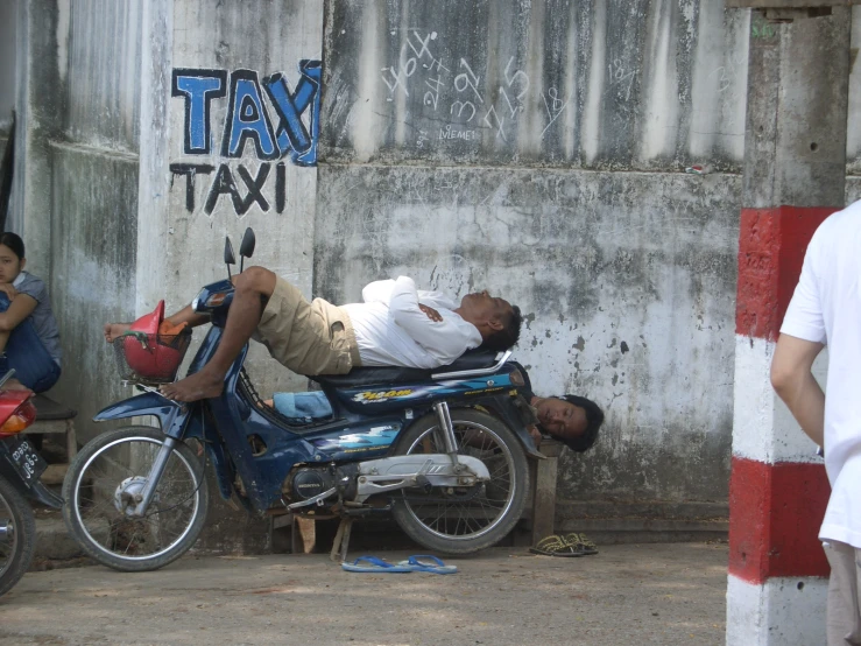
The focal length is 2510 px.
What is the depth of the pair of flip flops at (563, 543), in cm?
1268.7
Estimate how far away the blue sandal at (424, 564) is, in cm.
1178.1
